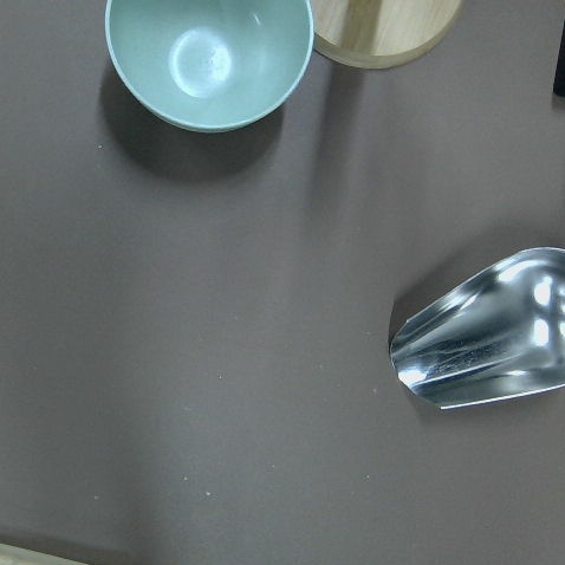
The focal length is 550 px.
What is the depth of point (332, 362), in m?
0.404
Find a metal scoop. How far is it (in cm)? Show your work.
Location: (492, 343)
Opposite edges: (480, 271), (507, 398)
Apparent span = sqrt((507 - 480)^2 + (398 - 271)^2) = 130 px
Real span: about 9.3 cm
Depth = focal length * real span / apparent span = 550 * 9.3 / 130 = 39.3 cm
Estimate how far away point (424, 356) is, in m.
0.399
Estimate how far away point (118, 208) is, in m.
0.397
